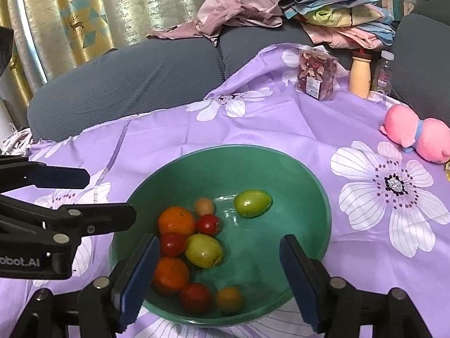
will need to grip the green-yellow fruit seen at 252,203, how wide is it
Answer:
45 mm
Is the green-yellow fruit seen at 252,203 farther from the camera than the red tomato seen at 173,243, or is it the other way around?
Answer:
The green-yellow fruit
